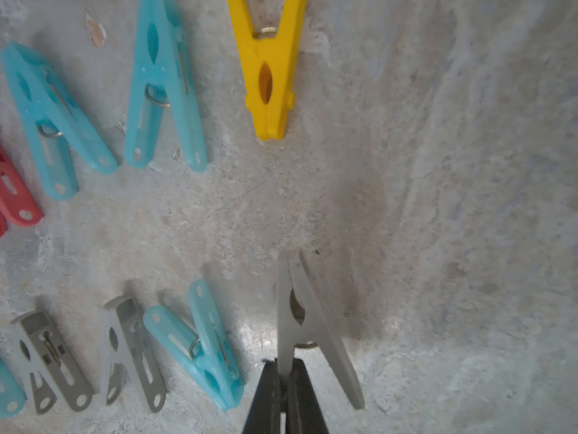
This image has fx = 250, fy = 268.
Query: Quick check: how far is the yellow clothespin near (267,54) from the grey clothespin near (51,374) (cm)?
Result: approx. 17.4 cm
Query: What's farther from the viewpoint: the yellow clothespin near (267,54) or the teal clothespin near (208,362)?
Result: the teal clothespin
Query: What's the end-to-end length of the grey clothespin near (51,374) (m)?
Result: approx. 0.046 m
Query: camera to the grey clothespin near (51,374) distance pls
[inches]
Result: approx. 5.0 in
